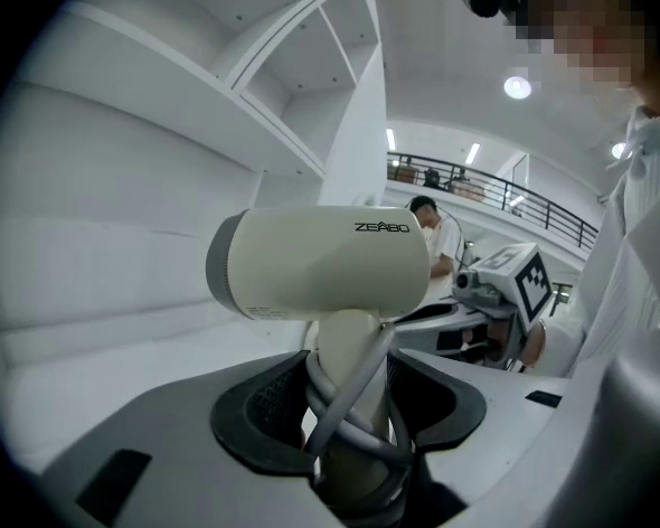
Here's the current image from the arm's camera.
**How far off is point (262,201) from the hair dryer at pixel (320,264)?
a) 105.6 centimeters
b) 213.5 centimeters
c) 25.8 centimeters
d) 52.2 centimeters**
d

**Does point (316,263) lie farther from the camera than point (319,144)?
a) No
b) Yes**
a

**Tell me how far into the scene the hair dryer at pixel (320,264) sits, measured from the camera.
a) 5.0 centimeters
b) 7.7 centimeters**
b

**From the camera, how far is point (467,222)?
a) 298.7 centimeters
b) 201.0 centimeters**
a

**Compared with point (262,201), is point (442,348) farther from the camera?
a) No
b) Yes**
a

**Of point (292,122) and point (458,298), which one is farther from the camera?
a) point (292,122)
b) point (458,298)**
a

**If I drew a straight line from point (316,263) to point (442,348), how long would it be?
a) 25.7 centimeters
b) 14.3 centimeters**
b

